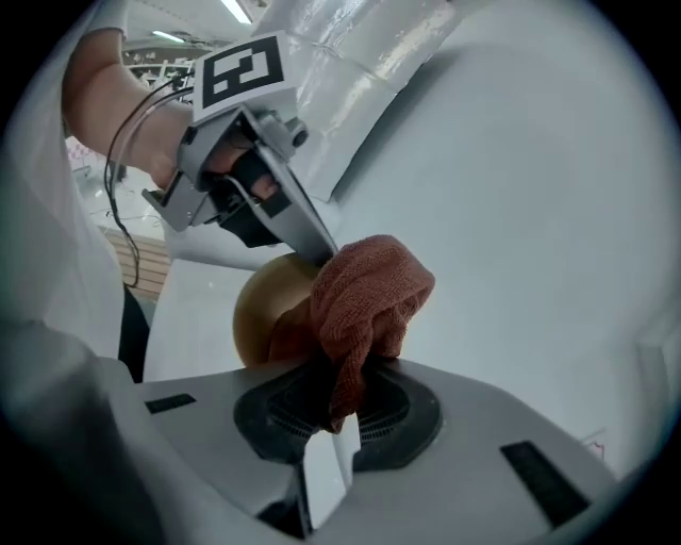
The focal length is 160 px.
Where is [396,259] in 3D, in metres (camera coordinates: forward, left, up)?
(0.087, -0.031, 0.007)

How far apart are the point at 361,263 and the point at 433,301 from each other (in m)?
0.193

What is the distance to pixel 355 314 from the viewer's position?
7.7 cm

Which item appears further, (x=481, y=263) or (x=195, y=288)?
(x=195, y=288)

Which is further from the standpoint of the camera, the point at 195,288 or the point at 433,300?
the point at 195,288

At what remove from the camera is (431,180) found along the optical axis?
0.808ft

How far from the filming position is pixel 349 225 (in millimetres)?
435

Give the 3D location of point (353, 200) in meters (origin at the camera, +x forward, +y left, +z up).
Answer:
(0.436, -0.038, 0.205)

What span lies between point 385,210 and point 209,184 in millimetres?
321

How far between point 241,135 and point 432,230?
0.889 feet

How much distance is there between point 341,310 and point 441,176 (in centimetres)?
29.8

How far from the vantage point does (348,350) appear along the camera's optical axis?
0.083 metres

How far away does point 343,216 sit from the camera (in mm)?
466

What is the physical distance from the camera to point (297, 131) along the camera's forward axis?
0.364ft

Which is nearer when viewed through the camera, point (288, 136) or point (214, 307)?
point (288, 136)

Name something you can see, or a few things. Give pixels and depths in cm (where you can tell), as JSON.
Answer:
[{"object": "tan bowl", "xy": [264, 312]}, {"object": "rust-red cloth", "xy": [367, 293], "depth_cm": 7.9}]

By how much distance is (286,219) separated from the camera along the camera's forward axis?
10.5cm

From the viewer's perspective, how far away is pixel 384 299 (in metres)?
0.077
